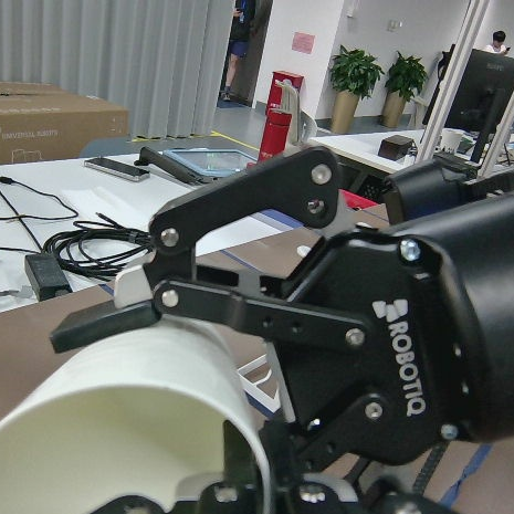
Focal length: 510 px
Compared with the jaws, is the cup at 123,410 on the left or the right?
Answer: Left
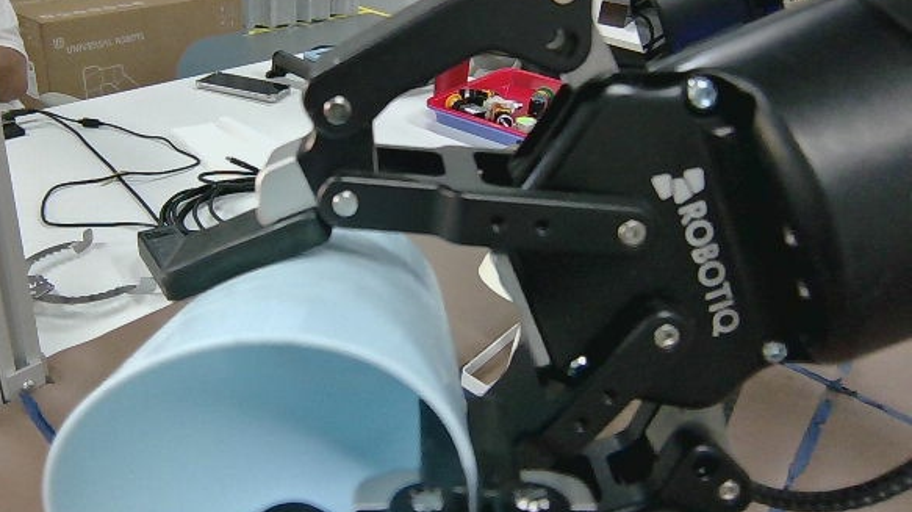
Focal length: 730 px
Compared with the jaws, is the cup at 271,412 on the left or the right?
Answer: Left
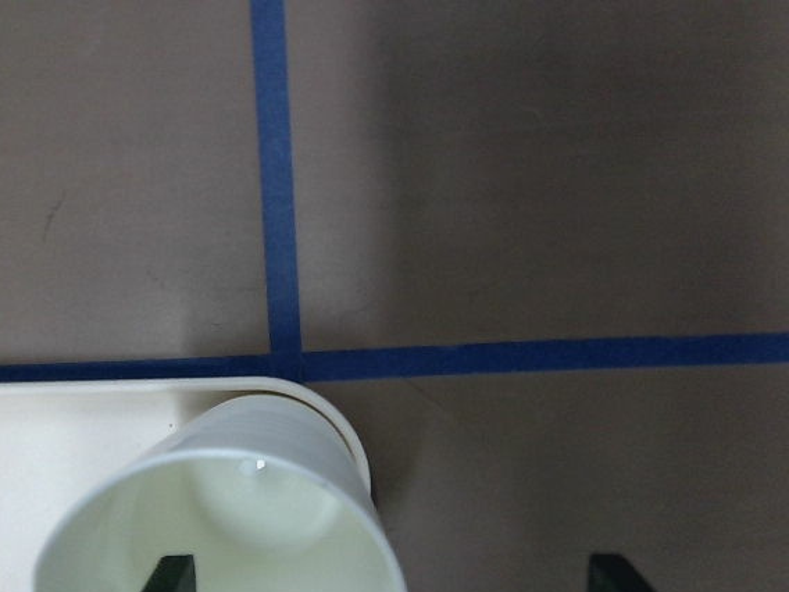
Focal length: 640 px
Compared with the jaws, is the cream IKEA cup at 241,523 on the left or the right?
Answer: Left
